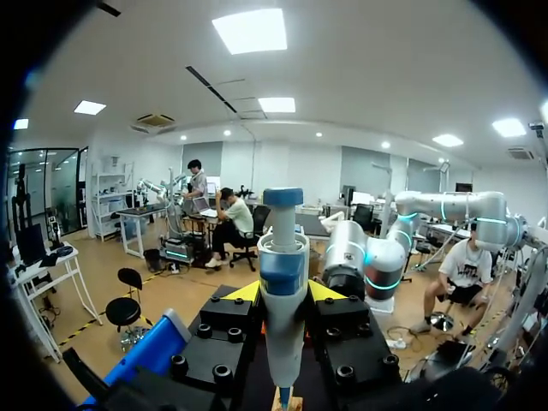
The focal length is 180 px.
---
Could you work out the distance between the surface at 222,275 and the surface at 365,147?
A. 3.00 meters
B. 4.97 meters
B. 4.97 meters

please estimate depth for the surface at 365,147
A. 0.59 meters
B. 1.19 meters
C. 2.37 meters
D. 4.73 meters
D. 4.73 meters

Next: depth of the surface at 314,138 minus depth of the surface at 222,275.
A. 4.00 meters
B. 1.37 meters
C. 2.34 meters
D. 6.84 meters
C. 2.34 meters

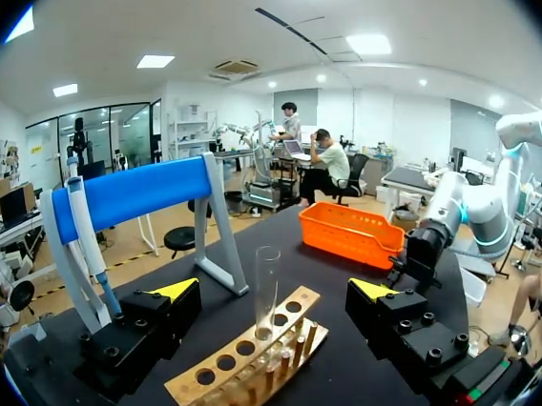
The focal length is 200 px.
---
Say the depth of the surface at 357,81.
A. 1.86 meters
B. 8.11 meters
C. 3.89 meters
C. 3.89 meters

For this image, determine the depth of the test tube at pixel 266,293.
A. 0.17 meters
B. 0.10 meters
A. 0.17 meters

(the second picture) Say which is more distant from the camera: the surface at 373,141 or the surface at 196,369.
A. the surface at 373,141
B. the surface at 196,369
A. the surface at 373,141

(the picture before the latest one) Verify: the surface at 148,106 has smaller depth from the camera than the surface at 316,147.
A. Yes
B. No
A. Yes

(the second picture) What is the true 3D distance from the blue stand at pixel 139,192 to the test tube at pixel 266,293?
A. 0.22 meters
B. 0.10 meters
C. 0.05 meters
A. 0.22 meters

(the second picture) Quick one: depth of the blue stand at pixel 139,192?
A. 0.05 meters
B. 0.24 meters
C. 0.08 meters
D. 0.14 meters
B. 0.24 meters

